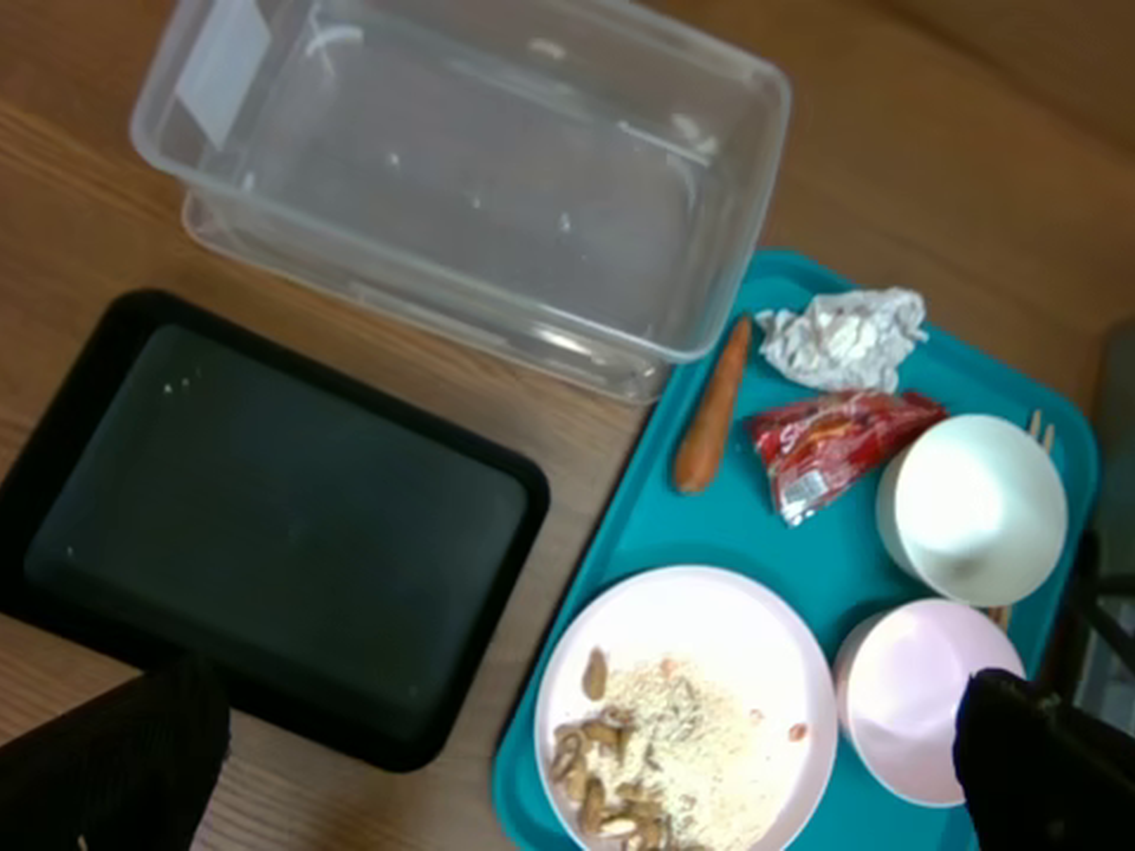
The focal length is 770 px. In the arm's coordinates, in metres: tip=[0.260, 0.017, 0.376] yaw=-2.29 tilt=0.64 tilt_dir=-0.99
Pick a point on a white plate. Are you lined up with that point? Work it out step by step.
White plate: at (694, 613)
Going straight down, the gripper lands at: (470, 580)
Offset right in the picture: about 0.138 m
Offset up in the picture: about -0.020 m
Picture right, in the arm's axes = (cos(yaw), sin(yaw)) = (cos(-2.29), sin(-2.29)) = (-0.659, -0.752)
Picture up, in the arm's axes = (-sin(yaw), cos(yaw)) = (0.752, -0.659)
Move = offset right * picture right + offset up * picture up = 0.138 * (-0.659, -0.752) + (-0.020) * (0.752, -0.659) = (-0.106, -0.091) m
Goal = tip + move = (0.260, 0.017) + (-0.106, -0.091) = (0.154, -0.074) m
Distance to move = sqrt((-0.106)^2 + (-0.091)^2) = 0.140 m
Lined up (within 0.02 m)? 0.140 >= 0.02, so no
